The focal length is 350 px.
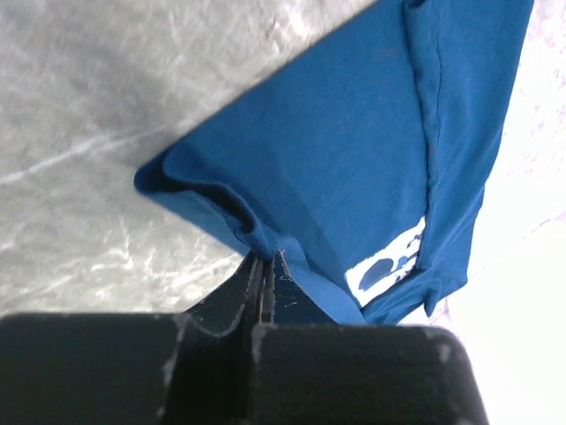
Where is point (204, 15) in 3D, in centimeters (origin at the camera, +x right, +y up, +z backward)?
(-3.3, 8.5, -14.6)

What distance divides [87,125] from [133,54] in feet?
0.12

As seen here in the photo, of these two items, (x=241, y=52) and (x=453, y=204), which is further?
(x=453, y=204)

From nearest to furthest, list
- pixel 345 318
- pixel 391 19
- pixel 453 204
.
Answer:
pixel 391 19
pixel 345 318
pixel 453 204

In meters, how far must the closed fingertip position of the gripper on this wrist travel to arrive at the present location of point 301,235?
0.14

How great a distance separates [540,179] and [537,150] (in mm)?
114

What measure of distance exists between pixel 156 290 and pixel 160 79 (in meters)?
0.16

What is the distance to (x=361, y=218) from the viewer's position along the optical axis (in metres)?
0.32

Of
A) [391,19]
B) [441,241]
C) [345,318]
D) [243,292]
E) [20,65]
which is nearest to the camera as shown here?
[243,292]

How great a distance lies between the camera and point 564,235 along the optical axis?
69.3cm

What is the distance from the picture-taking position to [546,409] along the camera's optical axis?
2.521 feet

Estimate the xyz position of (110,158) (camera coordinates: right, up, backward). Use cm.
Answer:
(-8.5, 2.8, -16.9)

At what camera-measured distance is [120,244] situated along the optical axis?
21.1 cm

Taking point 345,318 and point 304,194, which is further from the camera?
point 345,318

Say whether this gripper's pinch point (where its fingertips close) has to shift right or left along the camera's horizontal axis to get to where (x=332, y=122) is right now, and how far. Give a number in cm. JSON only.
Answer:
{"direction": "right", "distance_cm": 3.8}

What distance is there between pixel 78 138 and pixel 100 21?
0.171 ft

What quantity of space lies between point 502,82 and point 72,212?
1.034 feet

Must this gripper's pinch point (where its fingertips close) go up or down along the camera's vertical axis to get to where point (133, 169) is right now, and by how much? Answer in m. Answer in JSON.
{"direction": "up", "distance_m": 0.041}

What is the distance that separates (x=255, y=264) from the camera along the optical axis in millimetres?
121

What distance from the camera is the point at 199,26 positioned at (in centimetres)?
14.8

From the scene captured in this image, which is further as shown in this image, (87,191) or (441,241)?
(441,241)

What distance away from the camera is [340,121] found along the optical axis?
0.22 m

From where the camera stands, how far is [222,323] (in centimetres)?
7.2

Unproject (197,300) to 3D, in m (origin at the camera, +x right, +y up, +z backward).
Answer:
(-0.071, -0.072, -0.292)

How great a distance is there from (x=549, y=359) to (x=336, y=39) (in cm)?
95.0

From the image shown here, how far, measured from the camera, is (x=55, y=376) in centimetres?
3.0

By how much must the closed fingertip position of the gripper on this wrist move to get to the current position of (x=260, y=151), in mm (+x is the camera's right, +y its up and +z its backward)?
(-7, 55, -55)
